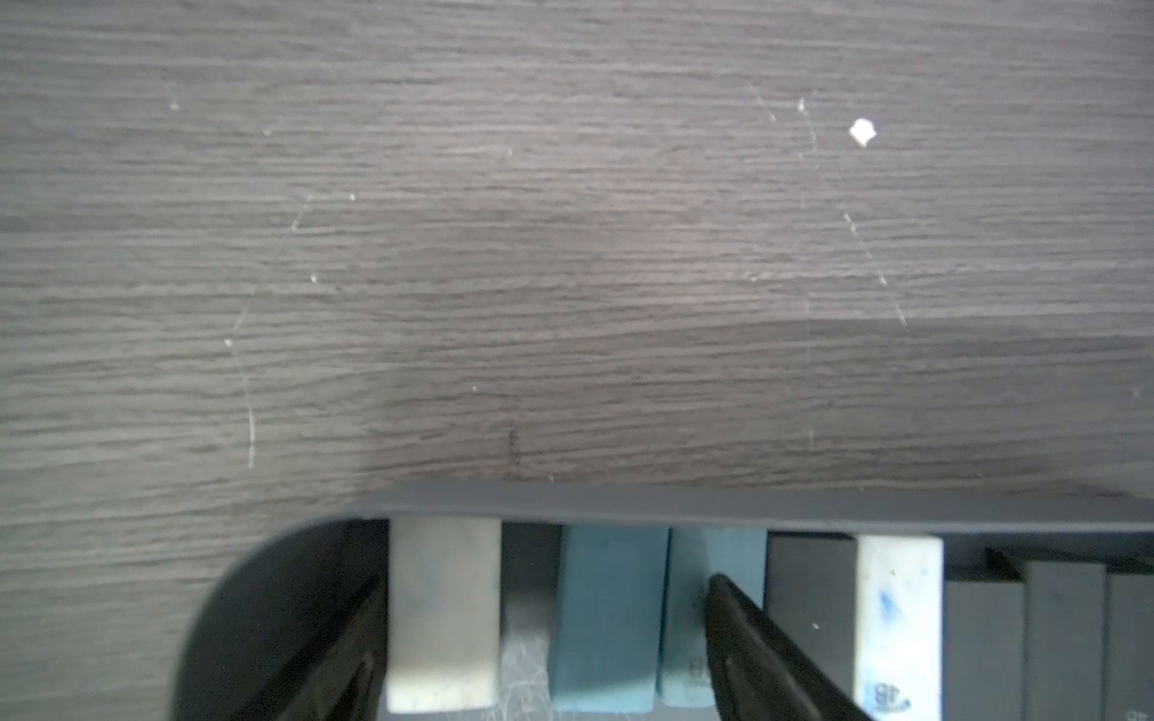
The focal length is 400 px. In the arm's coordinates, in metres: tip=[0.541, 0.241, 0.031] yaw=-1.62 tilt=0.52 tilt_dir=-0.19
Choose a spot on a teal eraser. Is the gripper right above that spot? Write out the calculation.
Teal eraser: pixel (608, 618)
Where the gripper would land: (561, 593)
Gap right in the picture ≈ 0.010 m
Gap up in the picture ≈ -0.004 m
Picture right, in the arm's axes = (cos(yaw), sin(yaw)) = (cos(-1.62), sin(-1.62)) = (-0.049, -0.999)
Picture up, in the arm's axes = (-sin(yaw), cos(yaw)) = (0.999, -0.049)
Move = gap right × picture right + gap up × picture up = 0.010 × (-0.049, -0.999) + (-0.004) × (0.999, -0.049) = (-0.004, -0.010) m
New position = tip + move = (0.541, 0.241) + (-0.004, -0.010) = (0.537, 0.231) m
Distance to move = √((-0.004)² + (-0.010)²) = 0.011 m
Lined up (within 0.02 m)? 0.011 < 0.02, so yes
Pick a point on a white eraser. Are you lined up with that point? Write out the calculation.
White eraser: pixel (443, 611)
Where the gripper would land: (561, 593)
Gap right in the picture ≈ -0.026 m
Gap up in the picture ≈ 0.001 m
Picture right, in the arm's axes = (cos(yaw), sin(yaw)) = (cos(-1.62), sin(-1.62)) = (-0.049, -0.999)
Picture up, in the arm's axes = (-sin(yaw), cos(yaw)) = (0.999, -0.049)
Move = gap right × picture right + gap up × picture up = -0.026 × (-0.049, -0.999) + 0.001 × (0.999, -0.049) = (0.002, 0.026) m
New position = tip + move = (0.541, 0.241) + (0.002, 0.026) = (0.543, 0.267) m
Distance to move = √(0.002² + 0.026²) = 0.026 m
Lined up (within 0.02 m)? 0.026 ≥ 0.02, so no
